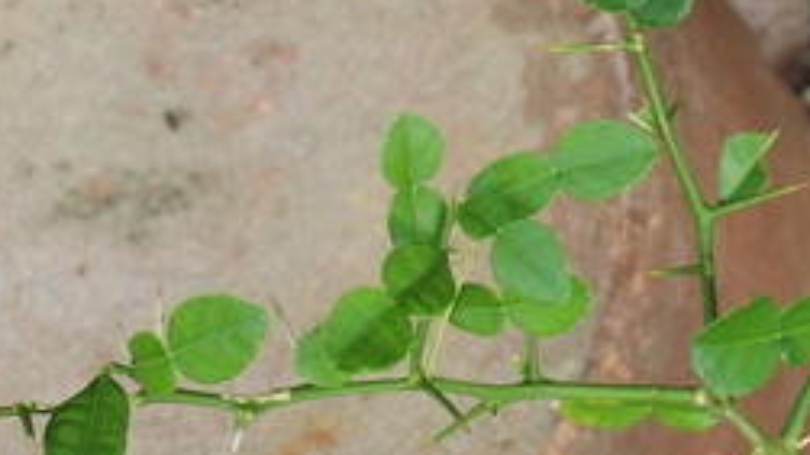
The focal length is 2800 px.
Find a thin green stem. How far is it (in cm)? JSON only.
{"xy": [679, 169], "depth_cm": 66.4}
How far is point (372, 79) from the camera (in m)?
0.76
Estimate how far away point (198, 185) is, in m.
0.75
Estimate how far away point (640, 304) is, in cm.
74.0
